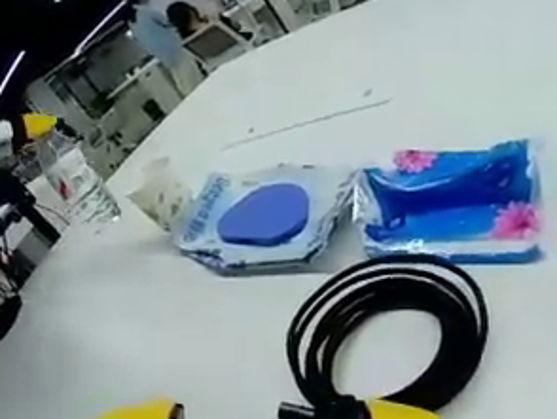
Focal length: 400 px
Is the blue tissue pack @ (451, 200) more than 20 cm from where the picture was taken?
Yep
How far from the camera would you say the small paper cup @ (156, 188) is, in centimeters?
43.3 cm
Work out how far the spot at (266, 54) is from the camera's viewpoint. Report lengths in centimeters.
101.8 cm
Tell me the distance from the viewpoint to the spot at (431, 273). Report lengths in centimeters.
22.7 cm
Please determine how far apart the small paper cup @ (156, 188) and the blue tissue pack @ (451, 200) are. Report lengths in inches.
12.3 in
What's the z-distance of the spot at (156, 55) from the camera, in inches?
140.5 in
